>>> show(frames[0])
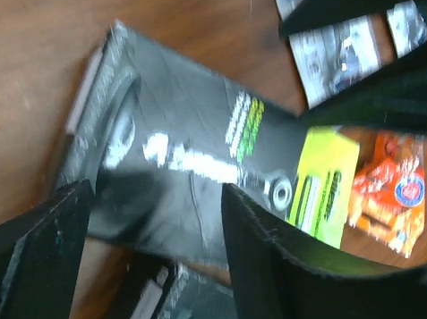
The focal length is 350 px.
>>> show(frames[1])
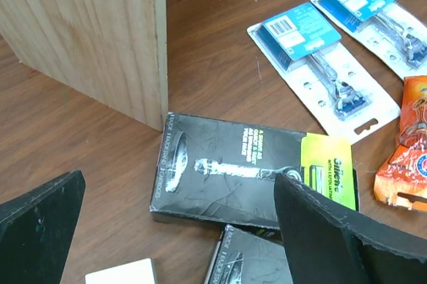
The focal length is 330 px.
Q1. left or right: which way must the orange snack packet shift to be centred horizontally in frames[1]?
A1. left

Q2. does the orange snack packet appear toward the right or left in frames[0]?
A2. right

